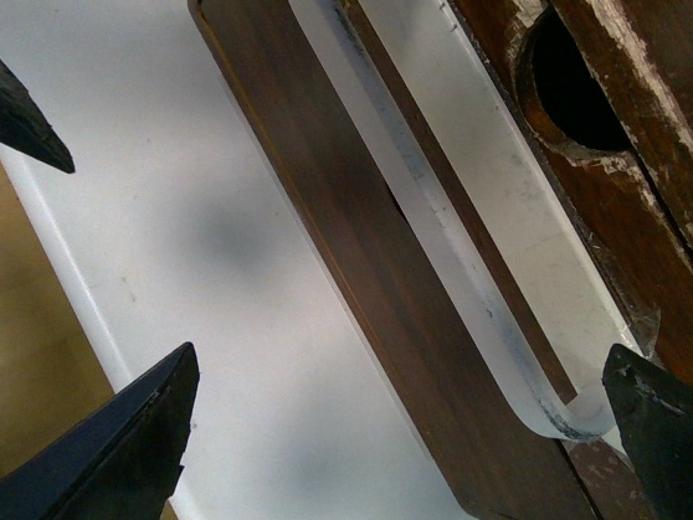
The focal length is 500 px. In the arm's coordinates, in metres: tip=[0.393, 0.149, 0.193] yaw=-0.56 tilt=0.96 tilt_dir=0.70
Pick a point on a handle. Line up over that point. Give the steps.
Handle: pixel (451, 227)
Going straight down, the gripper lands at: (219, 404)
Offset right in the image ≈ 0.025 m
Offset up in the image ≈ 0.038 m
Image right, in the arm's axes = (cos(yaw), sin(yaw)) = (cos(-0.56), sin(-0.56)) = (0.847, -0.531)
Image up, in the arm's axes = (-sin(yaw), cos(yaw)) = (0.531, 0.847)
Move = offset right × image right + offset up × image up = 0.025 × (0.847, -0.531) + 0.038 × (0.531, 0.847) = (0.041, 0.019) m
New position = tip + move = (0.393, 0.149) + (0.041, 0.019) = (0.434, 0.168) m
Distance to move = √(0.041² + 0.019²) = 0.045 m
Already lined up (within 0.02 m)? 0.045 ≥ 0.02, so no
